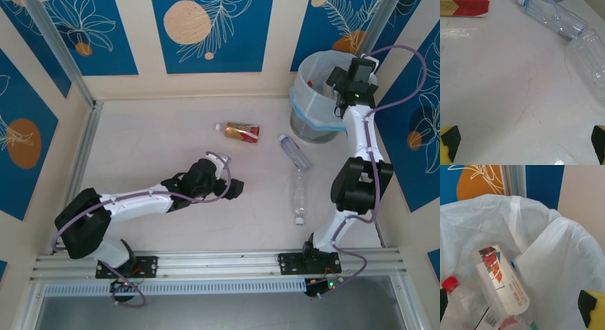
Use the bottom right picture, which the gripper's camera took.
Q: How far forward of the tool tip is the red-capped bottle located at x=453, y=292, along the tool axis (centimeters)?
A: approximately 11.3 cm
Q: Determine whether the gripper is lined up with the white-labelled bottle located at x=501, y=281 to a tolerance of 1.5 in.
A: no
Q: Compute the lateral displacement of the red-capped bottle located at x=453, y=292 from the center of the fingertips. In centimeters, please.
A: left by 10.8 cm
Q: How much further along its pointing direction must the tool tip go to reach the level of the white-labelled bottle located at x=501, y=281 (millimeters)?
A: approximately 91 mm
